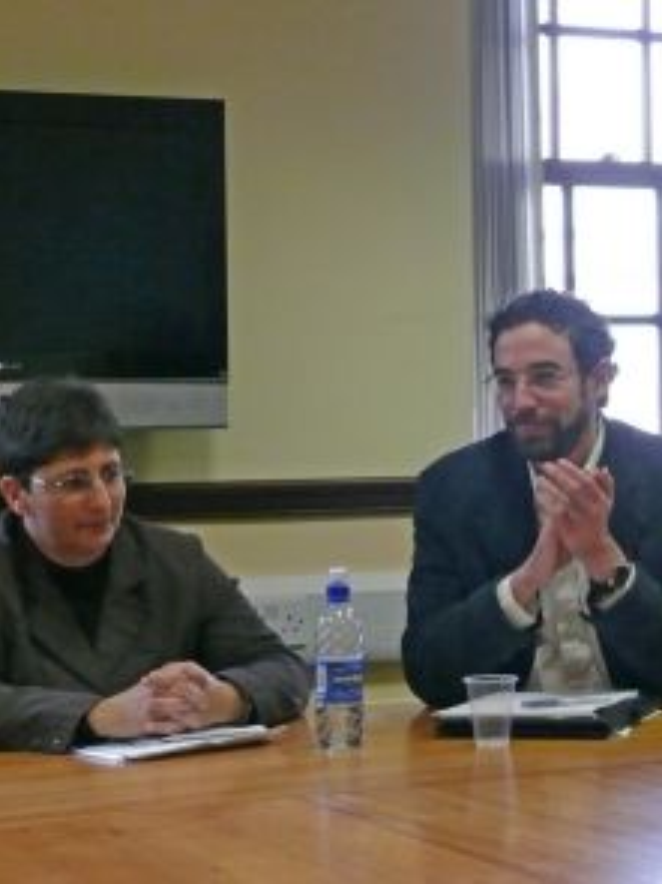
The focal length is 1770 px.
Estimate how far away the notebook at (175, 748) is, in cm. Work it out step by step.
Endpoints: (77, 758), (273, 731)
True size ≈ 27.0 cm
Apparent size = √((273 - 77)² + (758 - 731)²) = 198 px
Distance from the camera = focal length × true size / apparent size = 1770 × 27.0 / 198 = 241.4 cm
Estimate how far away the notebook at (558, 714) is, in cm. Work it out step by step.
Endpoints: (431, 716), (653, 711)
True size ≈ 31.6 cm
Apparent size = √((653 - 431)² + (716 - 711)²) = 222 px
Distance from the camera = focal length × true size / apparent size = 1770 × 31.6 / 222 = 251.9 cm
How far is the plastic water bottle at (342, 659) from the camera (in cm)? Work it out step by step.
Endpoints: (342, 567), (338, 750)
True size ≈ 25.2 cm
Apparent size = √((342 - 338)² + (750 - 567)²) = 183 px
Distance from the camera = focal length × true size / apparent size = 1770 × 25.2 / 183 = 243.7 cm
